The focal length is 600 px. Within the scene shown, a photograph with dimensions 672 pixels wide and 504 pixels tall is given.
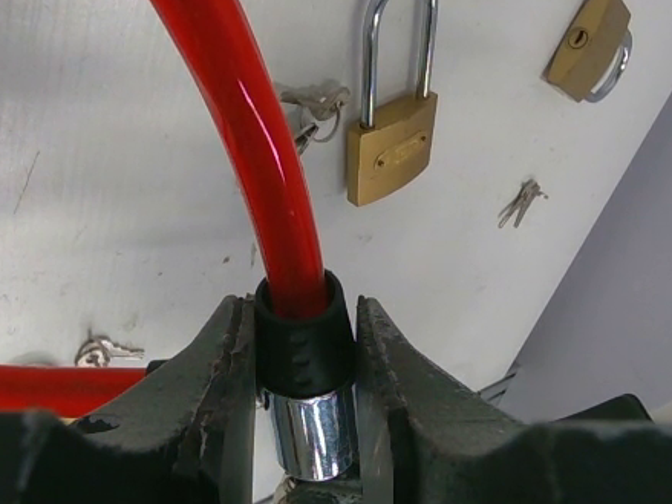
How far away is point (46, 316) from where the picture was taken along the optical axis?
233 mm

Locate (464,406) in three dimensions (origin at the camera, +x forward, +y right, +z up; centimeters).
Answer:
(8.0, 1.7, -2.0)

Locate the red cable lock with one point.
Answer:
(233, 91)

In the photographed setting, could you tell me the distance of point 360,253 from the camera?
366mm

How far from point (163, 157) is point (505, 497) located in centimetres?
21.4

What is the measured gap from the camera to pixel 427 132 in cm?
31.8

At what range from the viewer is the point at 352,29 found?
0.856ft

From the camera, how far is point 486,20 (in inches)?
12.69

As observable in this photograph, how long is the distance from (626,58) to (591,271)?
1.046 feet

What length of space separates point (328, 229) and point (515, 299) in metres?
0.346

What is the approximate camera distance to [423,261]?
0.429m

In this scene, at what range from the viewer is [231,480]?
7.9 centimetres

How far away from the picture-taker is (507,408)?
0.815 m

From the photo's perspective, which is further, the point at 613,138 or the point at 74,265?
the point at 613,138

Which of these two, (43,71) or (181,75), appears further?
(181,75)

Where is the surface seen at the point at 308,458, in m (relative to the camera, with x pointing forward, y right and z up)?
(0.135, -0.006, -0.046)

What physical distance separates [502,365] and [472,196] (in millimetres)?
357

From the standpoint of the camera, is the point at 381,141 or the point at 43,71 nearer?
the point at 43,71
